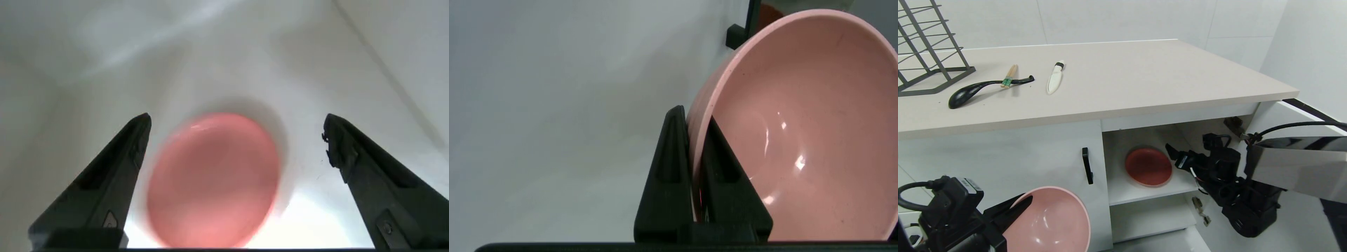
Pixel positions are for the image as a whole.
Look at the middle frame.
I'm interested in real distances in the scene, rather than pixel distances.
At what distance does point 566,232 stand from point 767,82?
0.194m

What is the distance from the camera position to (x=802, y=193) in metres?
0.159

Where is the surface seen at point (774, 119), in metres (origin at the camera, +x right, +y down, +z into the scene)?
(0.072, -0.008, 0.159)

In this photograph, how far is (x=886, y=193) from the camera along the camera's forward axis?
136 mm

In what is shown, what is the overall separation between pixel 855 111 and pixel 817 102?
0.021 metres

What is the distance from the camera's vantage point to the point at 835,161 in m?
0.155

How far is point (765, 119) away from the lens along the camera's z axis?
0.158 metres

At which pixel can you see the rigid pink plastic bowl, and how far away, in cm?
[800,119], 15.9 cm

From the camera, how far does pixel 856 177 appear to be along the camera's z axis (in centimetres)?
14.8

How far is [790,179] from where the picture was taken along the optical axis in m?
0.163

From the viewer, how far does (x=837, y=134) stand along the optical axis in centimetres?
15.3

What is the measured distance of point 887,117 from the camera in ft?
0.422

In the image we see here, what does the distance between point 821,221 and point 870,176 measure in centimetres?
4.2

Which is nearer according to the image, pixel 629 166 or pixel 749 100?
pixel 749 100

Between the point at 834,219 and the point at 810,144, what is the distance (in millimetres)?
51

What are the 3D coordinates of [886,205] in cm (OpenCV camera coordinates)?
(12.9, 4.4, 13.4)

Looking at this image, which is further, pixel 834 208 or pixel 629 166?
pixel 629 166
